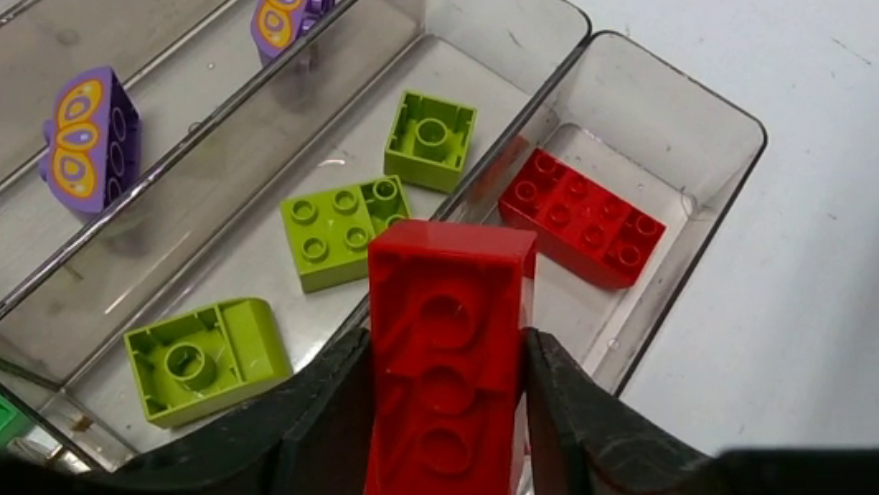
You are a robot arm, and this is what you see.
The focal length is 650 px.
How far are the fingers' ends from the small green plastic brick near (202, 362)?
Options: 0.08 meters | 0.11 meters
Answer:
0.11 meters
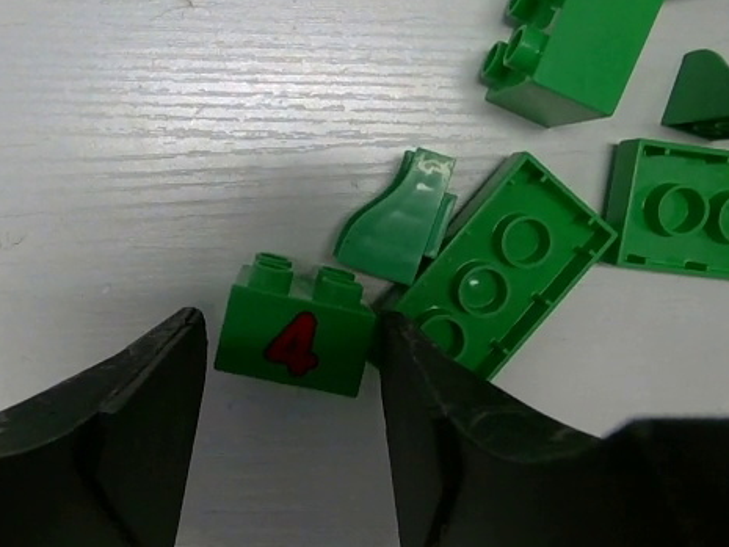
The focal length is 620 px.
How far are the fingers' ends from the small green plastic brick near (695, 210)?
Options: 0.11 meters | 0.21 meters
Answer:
0.11 meters
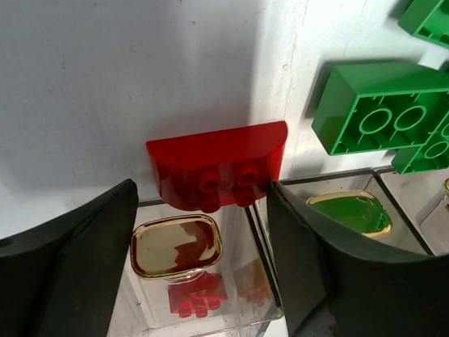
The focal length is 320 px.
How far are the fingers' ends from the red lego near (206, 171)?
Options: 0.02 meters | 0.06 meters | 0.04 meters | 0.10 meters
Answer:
0.02 meters
